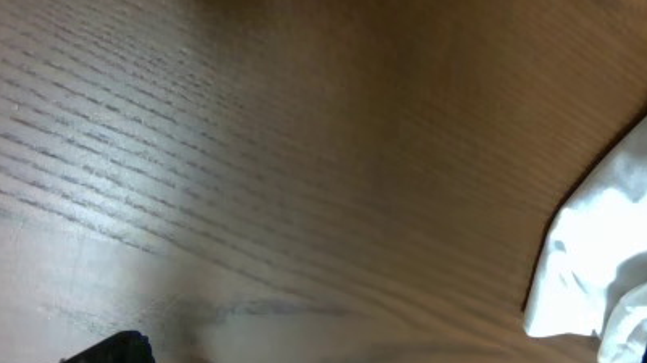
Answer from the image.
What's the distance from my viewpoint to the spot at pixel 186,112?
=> 8.2 in.
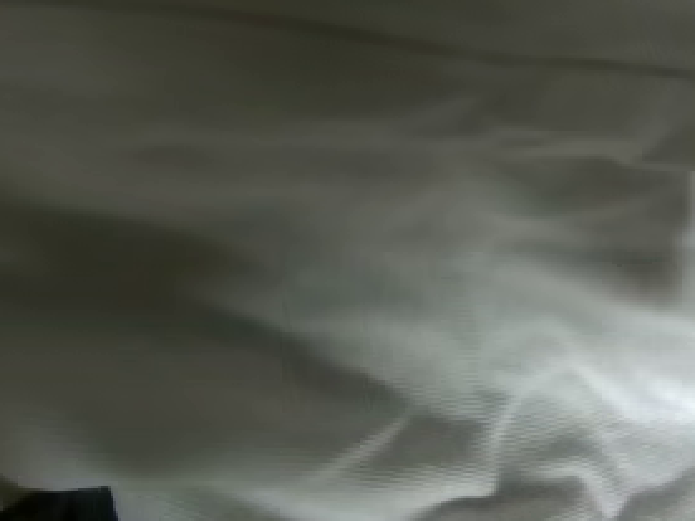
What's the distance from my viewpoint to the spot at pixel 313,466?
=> 4.3 in.
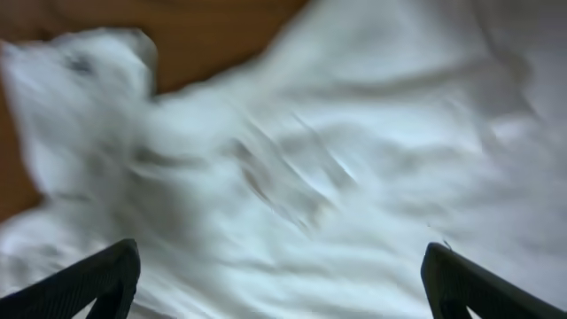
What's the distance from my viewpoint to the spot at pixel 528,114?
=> 5.7 in.
